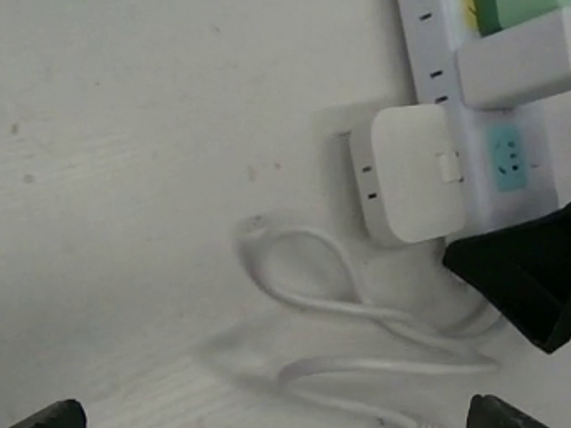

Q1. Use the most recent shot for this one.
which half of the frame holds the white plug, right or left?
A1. right

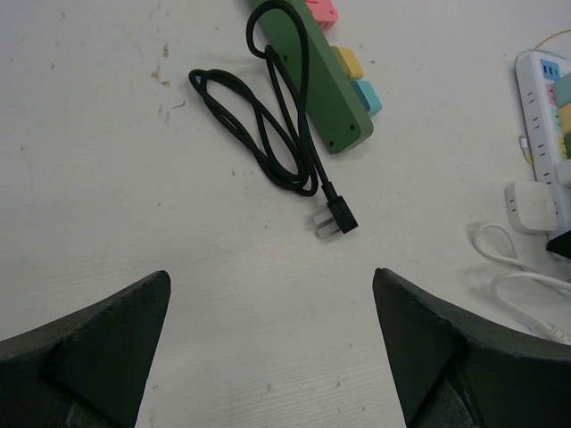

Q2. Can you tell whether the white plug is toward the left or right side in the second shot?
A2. right

